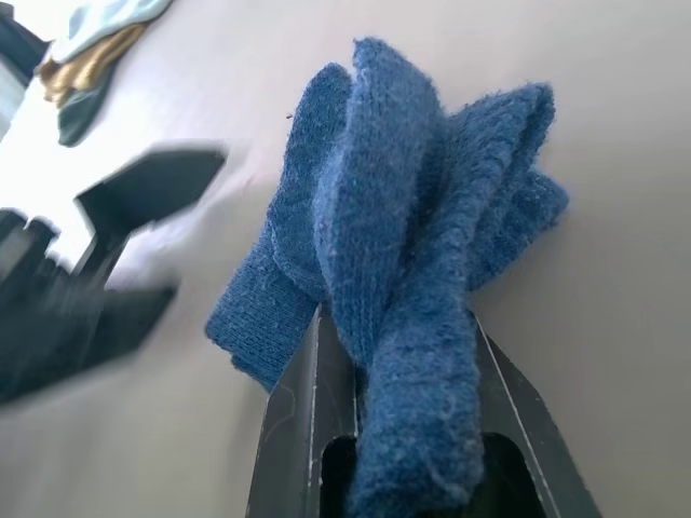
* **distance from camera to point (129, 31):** 0.382 m
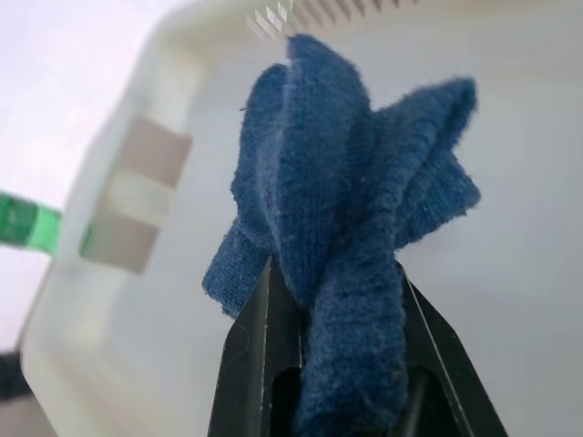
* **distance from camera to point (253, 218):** 0.100 m
